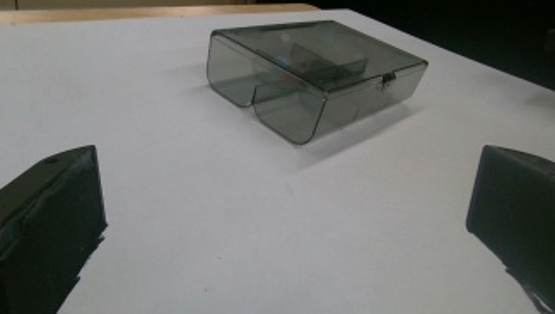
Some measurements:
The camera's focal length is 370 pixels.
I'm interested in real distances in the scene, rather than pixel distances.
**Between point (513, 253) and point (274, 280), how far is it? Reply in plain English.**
0.113 meters or so.

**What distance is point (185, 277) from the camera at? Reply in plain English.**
0.167 meters or so.

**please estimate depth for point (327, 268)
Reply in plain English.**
It's about 0.193 meters away.

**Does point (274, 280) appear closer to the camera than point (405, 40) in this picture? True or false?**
True.

